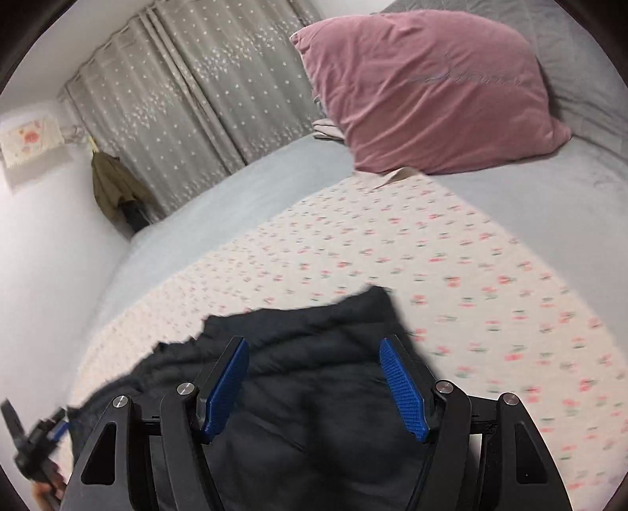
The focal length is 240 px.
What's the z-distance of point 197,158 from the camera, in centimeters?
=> Estimated at 191.7 centimeters.
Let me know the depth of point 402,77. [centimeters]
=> It's about 30.5 centimeters away.
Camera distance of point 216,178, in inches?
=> I'd estimate 81.5 inches.
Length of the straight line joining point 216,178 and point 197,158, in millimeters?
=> Roughly 273 millimeters.
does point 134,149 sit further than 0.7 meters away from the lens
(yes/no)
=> yes
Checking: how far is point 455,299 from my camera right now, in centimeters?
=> I'd say 23.5 centimeters.
